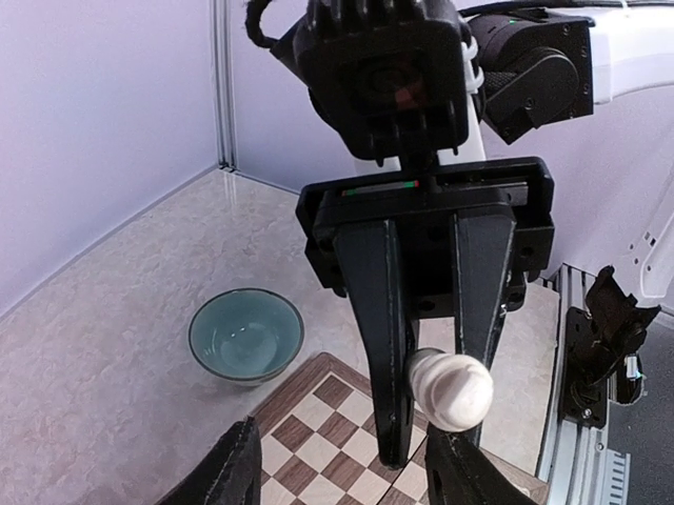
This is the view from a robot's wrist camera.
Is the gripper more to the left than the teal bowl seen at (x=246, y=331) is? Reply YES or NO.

NO

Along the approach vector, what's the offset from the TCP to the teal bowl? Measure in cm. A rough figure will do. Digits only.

26

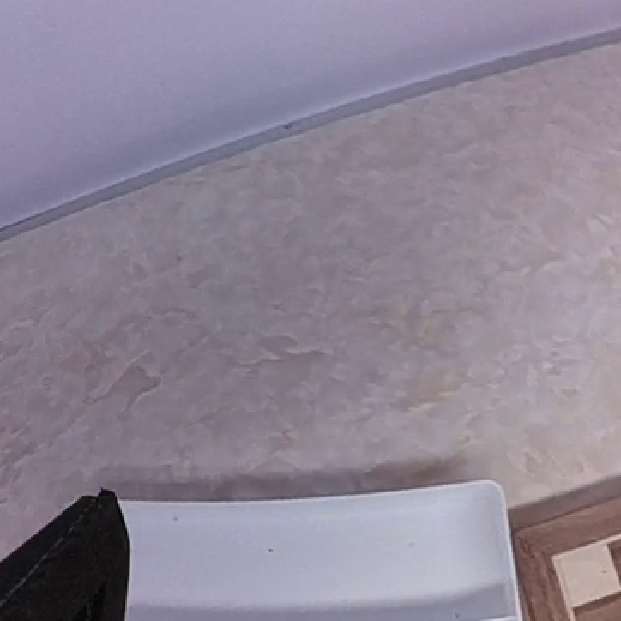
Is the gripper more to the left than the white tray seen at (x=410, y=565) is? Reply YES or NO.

YES

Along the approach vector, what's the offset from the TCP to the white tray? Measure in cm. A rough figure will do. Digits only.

14

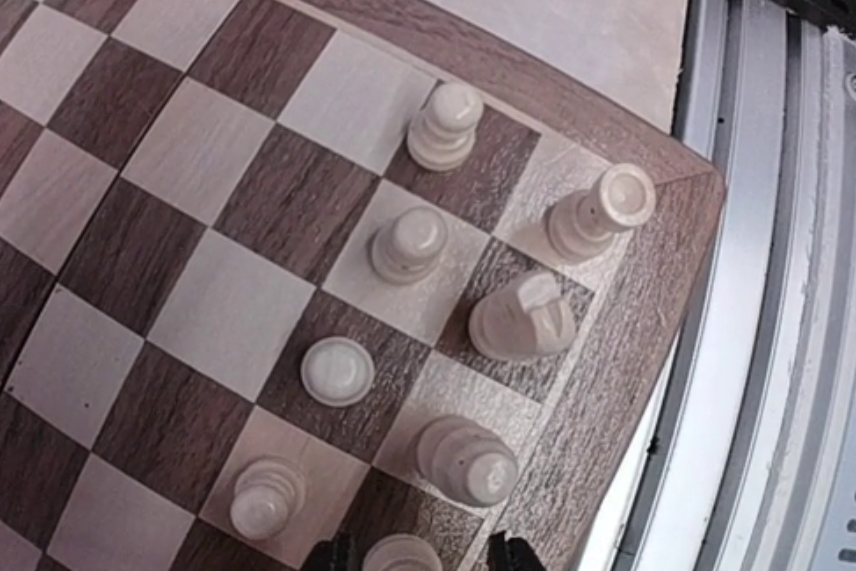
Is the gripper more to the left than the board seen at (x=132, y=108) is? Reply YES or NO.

NO

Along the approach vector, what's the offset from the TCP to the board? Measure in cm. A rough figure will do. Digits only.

9

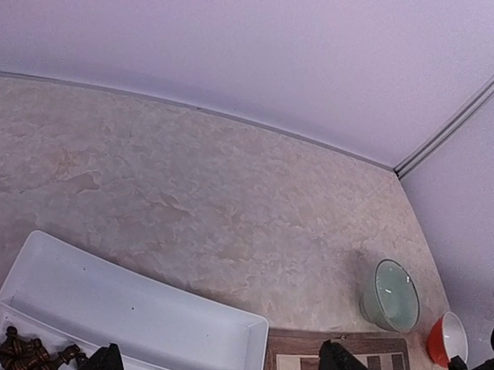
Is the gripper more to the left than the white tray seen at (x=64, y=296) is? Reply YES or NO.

NO

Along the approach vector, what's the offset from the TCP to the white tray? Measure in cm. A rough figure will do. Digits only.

15

